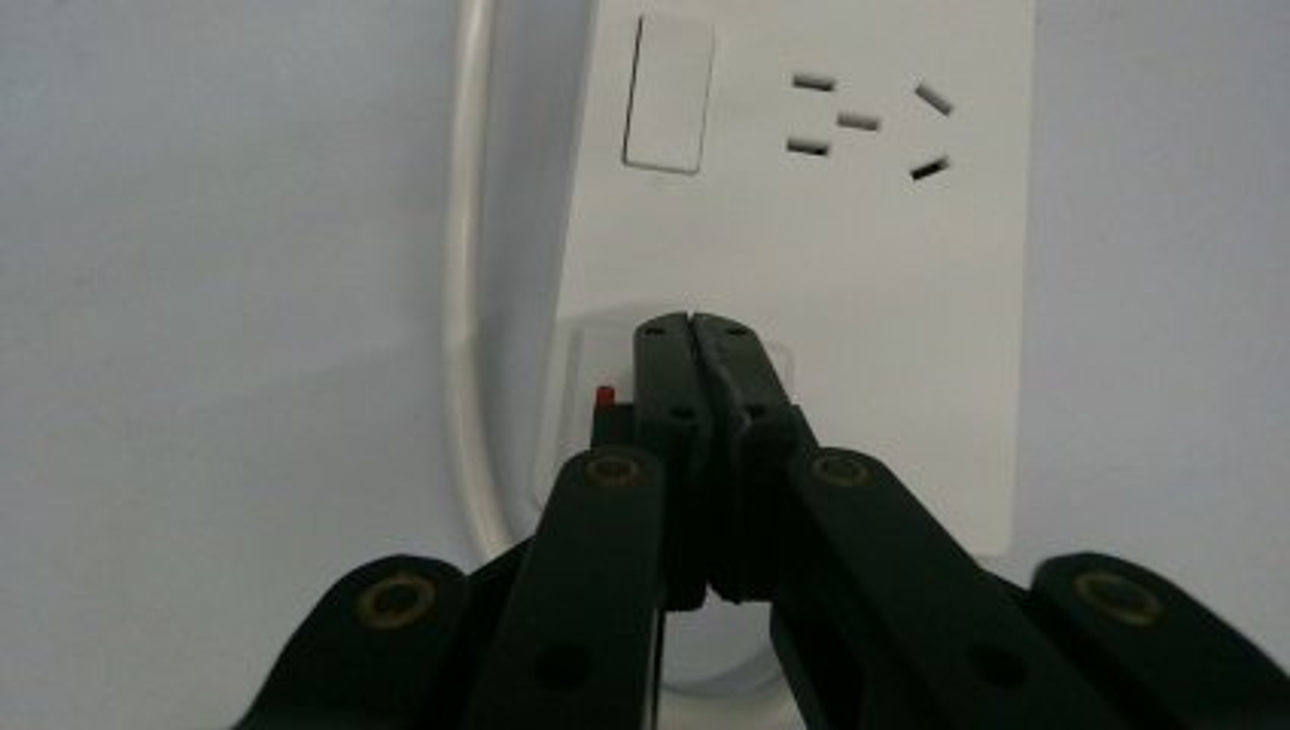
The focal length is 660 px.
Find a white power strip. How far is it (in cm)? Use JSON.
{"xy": [798, 205], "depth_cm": 11.8}
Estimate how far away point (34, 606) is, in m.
0.123
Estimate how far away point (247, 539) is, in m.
0.127
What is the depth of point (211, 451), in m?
0.128
